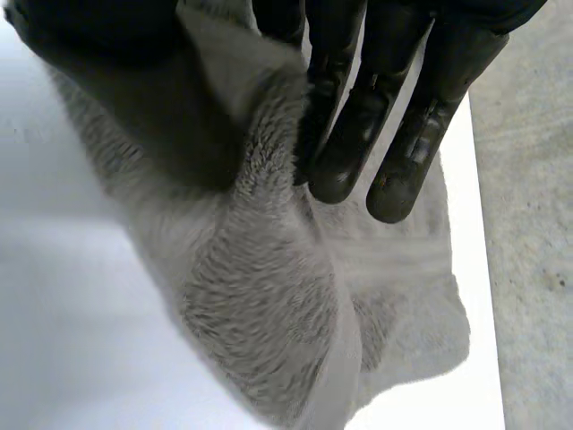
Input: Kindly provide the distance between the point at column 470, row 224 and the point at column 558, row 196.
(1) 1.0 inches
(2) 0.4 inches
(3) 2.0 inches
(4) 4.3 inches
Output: 4
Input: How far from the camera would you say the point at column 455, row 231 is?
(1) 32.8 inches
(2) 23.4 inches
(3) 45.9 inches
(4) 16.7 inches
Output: 4
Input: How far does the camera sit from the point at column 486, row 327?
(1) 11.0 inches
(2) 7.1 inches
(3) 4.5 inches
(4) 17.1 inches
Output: 4
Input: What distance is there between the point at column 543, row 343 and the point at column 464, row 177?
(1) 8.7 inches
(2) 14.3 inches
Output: 1
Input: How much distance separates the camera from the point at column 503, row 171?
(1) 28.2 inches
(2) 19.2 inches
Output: 2
